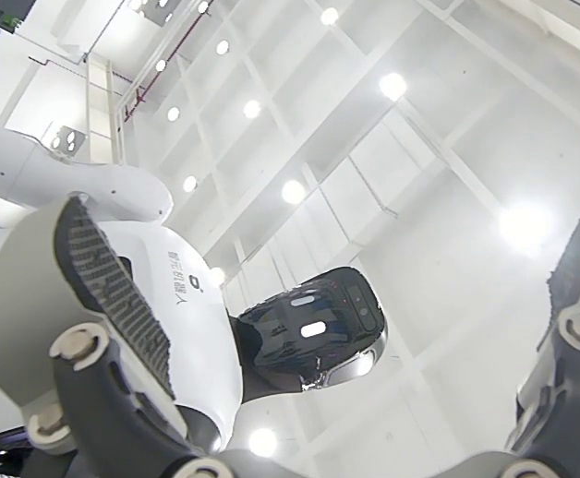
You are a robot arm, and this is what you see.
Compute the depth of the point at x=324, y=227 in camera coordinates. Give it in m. 5.439 m
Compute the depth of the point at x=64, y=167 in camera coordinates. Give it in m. 0.654 m
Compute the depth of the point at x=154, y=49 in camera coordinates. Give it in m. 8.847 m
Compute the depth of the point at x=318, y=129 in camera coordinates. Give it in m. 5.655 m
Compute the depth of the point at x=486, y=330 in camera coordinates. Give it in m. 3.700 m
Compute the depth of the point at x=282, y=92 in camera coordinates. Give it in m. 6.466 m
